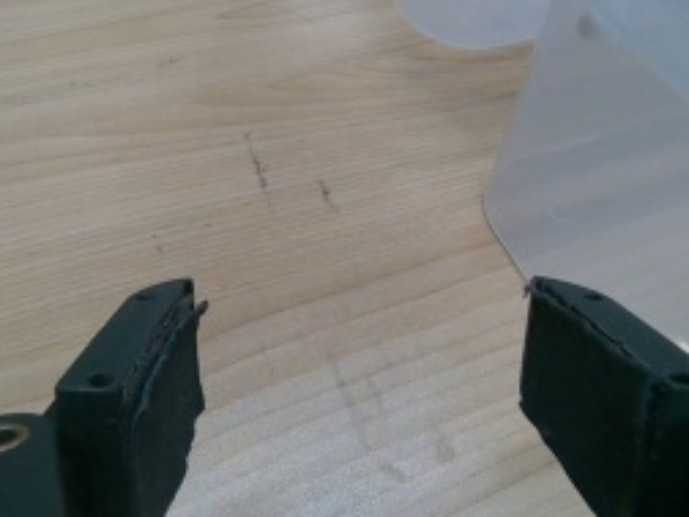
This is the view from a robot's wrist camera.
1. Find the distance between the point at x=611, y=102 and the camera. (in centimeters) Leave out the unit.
15.2
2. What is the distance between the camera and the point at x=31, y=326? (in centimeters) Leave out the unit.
18.1
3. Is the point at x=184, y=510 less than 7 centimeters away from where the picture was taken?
no
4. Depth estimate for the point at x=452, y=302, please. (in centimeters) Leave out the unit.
19.9
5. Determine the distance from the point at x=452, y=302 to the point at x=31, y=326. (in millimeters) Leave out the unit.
136
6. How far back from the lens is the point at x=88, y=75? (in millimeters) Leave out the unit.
251
